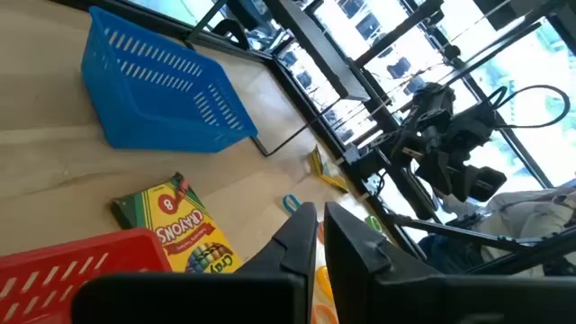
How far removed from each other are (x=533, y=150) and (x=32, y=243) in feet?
8.87

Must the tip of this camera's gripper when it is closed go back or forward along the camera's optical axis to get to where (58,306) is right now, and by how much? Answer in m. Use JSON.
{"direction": "forward", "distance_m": 0.039}

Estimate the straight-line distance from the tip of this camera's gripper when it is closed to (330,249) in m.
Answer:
0.02

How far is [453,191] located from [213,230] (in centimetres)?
41.5

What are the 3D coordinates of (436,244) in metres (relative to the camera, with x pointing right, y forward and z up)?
(0.402, 0.796, -0.219)

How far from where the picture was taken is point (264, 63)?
0.73 metres

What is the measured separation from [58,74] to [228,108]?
0.528 ft

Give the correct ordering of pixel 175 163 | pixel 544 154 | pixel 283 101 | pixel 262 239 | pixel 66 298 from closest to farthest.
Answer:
pixel 66 298
pixel 175 163
pixel 262 239
pixel 283 101
pixel 544 154

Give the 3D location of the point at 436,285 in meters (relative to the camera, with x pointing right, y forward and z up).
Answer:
(0.018, 0.036, -0.015)

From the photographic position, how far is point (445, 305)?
0.115 feet

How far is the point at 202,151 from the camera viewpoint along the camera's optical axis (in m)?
0.33

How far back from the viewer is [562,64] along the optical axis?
6.094ft

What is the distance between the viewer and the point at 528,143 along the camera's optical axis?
208.4 centimetres

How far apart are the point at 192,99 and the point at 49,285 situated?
0.27 m

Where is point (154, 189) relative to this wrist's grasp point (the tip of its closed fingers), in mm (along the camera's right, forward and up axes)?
(-120, 124, -1)

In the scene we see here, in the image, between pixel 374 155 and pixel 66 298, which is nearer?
pixel 66 298

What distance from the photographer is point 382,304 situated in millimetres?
52

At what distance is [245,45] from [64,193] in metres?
0.50

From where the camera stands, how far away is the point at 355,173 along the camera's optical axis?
735 mm

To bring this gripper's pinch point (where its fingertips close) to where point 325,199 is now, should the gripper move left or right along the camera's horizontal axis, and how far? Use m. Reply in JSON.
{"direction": "right", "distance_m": 0.053}

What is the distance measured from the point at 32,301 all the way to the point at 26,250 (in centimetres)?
4.2

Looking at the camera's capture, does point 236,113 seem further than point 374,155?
No

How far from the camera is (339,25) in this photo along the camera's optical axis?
2530mm

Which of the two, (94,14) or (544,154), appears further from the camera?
(544,154)

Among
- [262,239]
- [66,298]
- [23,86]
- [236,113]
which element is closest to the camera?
[66,298]

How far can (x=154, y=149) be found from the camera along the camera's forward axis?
0.899 feet

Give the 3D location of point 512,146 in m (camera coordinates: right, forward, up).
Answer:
(1.709, 2.220, 0.143)
